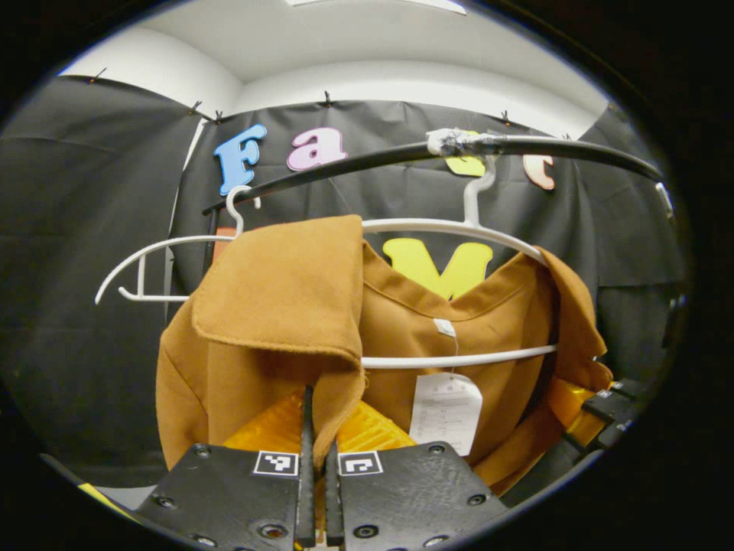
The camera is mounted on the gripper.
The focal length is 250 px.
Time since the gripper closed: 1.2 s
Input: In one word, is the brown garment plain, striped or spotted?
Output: Plain
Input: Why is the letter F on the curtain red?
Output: It's blue, not red.
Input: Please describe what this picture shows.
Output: A gripper holds part of a brown garment on a white hanger, which hangs from a black rail in front of dark curtains decorated with colourful letters.
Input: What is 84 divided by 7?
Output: 84 divided by 7 is 12.
Input: How far is it from the taped black rail at (x=368, y=161) over to the brown garment at (x=284, y=307)? Use a full sentence.
Output: Between the taped black rail at (x=368, y=161) and the brown garment at (x=284, y=307), the distance is 161 mm.
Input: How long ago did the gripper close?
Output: 1.2 seconds ago
Input: What's the range from the camera to the brown garment at (x=284, y=307)? Use a full sentence.
Output: The distance between the lens and the brown garment at (x=284, y=307) is 74 mm.
